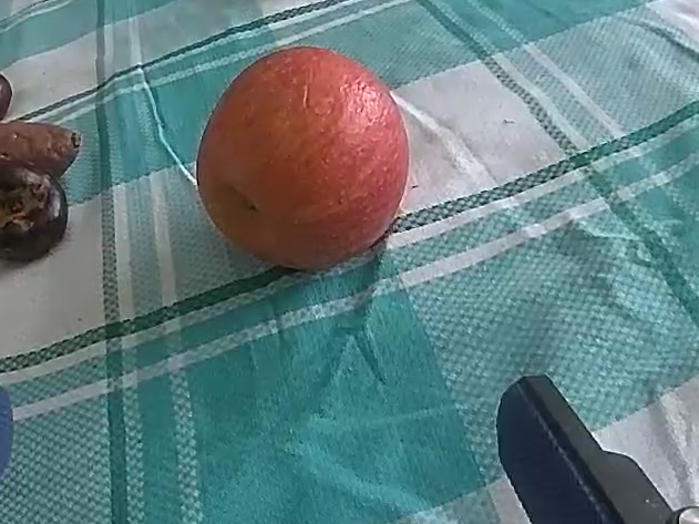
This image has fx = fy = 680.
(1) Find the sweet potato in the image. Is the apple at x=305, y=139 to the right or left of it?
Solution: right
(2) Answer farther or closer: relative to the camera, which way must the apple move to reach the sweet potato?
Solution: farther
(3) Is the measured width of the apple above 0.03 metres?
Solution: yes
